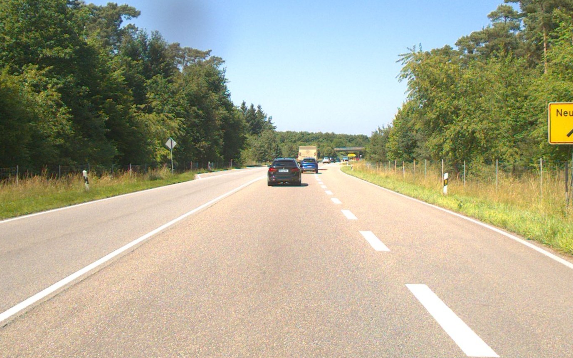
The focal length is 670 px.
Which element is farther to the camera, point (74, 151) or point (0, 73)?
point (74, 151)

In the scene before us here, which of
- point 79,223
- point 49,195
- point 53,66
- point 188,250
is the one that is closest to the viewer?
point 188,250

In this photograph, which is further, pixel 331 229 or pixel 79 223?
pixel 79 223

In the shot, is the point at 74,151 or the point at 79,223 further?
the point at 74,151

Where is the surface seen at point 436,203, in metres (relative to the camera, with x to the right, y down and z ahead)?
(5.09, 0.80, 22.72)

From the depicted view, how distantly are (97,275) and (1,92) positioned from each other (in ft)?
72.7

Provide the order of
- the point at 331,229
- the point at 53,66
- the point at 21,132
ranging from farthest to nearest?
1. the point at 53,66
2. the point at 21,132
3. the point at 331,229

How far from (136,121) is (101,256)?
54.5m

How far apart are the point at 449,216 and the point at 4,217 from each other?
36.8ft

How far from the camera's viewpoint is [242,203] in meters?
22.5

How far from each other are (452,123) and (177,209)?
967 inches

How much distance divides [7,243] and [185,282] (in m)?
4.85

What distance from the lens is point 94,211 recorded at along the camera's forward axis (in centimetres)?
1874

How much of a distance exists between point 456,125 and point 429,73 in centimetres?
419

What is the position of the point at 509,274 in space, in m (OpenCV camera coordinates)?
(2.96, 1.21, 8.88)

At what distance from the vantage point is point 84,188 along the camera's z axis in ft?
82.6

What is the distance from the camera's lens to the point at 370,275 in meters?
8.76

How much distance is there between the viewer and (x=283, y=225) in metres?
15.0

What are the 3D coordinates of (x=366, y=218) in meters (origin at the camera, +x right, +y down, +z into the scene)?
(2.05, 0.95, 17.03)

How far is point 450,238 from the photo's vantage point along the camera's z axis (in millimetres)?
12854

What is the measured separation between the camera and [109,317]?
21.1 feet

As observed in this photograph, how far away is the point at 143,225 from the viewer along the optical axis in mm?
14877

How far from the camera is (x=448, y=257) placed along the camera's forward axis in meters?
10.4
